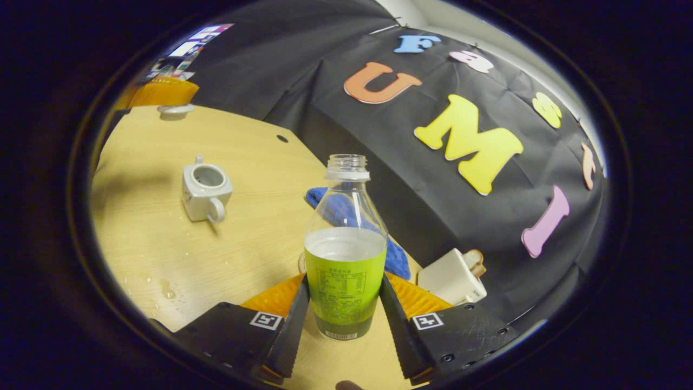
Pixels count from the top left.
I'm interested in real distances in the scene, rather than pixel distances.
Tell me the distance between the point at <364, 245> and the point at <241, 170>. 14.1 in
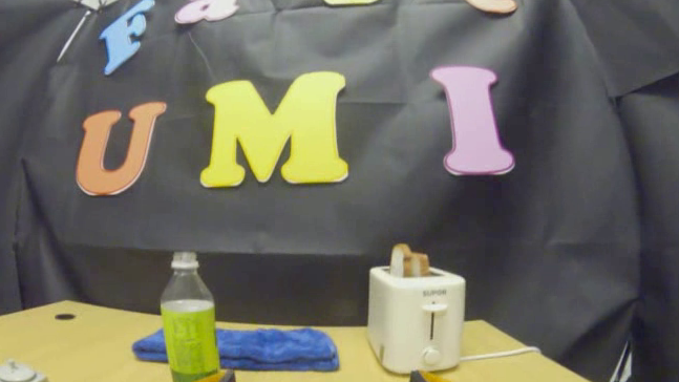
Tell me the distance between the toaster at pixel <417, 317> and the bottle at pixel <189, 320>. 11.4 in
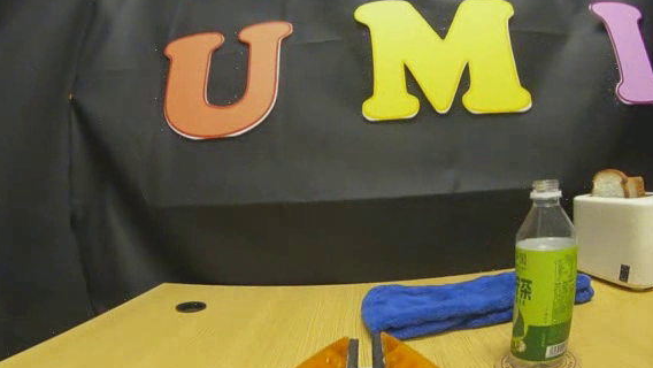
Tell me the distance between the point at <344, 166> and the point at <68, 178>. 26.3 in
